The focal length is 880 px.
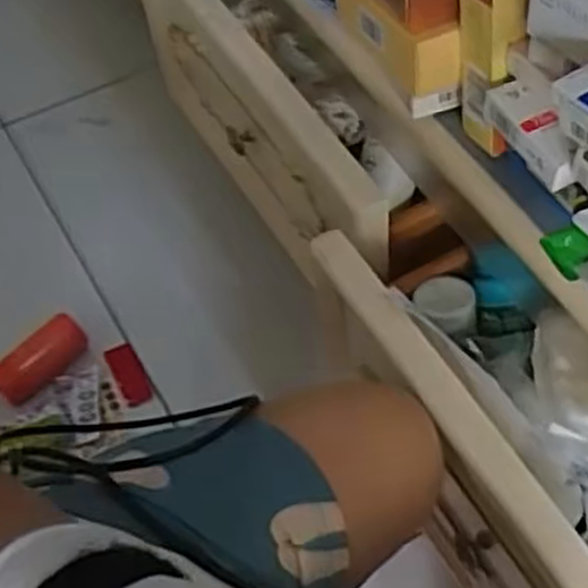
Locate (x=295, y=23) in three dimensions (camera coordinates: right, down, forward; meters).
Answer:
(0.002, -0.228, 0.736)

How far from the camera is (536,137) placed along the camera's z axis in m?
0.485

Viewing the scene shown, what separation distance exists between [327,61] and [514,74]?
22.9cm

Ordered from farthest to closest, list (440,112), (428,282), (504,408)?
(428,282) > (440,112) > (504,408)

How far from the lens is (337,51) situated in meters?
0.691

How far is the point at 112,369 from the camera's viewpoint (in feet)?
3.408

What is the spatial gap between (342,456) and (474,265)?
0.783ft

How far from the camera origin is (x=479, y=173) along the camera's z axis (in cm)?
58.2

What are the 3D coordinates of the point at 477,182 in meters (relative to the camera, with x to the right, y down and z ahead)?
(0.125, -0.076, 0.583)

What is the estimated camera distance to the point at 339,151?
63.9 cm

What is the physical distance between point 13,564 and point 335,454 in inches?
8.50

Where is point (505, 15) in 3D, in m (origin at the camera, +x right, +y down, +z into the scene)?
(0.123, -0.162, 0.493)

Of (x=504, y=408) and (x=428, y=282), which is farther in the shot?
(x=428, y=282)

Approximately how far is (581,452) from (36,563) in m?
0.354

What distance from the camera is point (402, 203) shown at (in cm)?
71.0

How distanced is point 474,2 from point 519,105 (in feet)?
0.223

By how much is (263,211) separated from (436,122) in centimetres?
31.1

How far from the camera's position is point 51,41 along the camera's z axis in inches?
65.42

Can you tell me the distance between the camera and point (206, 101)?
2.885 feet

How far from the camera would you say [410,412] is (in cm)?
48.2

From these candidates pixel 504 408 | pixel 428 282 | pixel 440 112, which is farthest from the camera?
pixel 428 282

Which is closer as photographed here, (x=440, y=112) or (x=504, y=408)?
(x=504, y=408)
